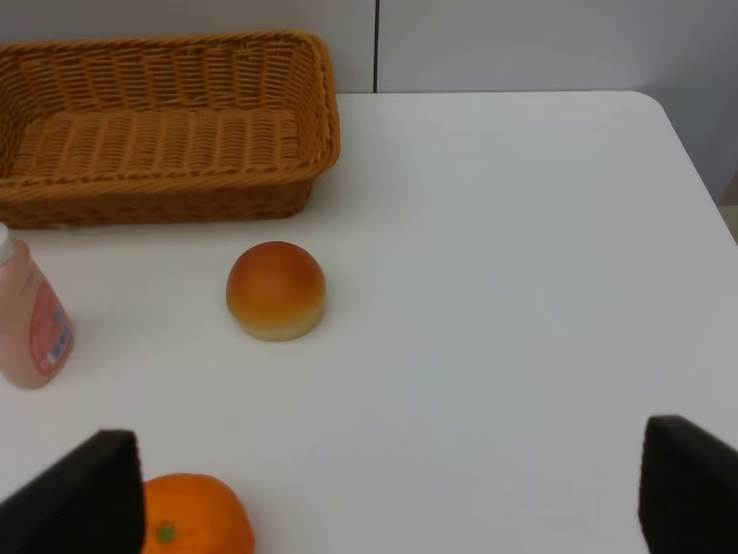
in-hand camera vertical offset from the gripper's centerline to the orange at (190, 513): down 154 millimeters
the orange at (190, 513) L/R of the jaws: left
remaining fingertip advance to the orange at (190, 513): 167 millimeters
